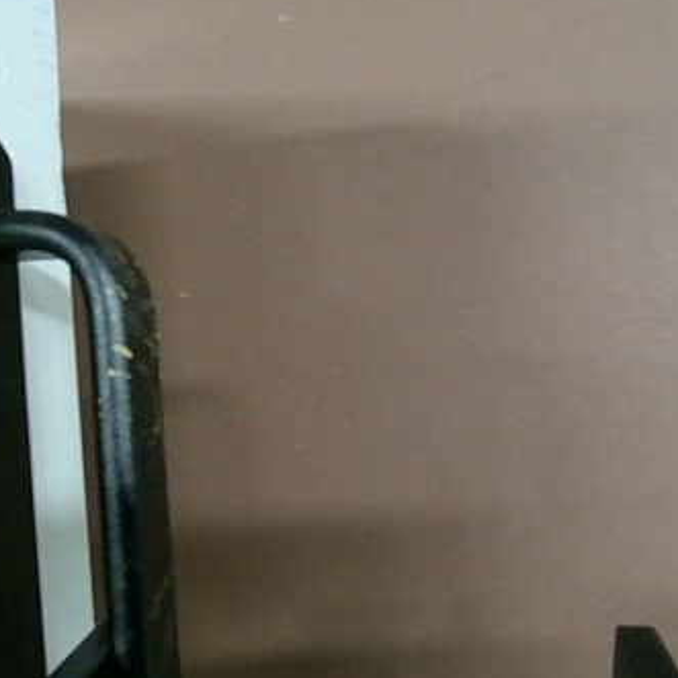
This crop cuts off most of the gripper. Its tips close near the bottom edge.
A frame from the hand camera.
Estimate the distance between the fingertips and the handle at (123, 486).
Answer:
0.067 m
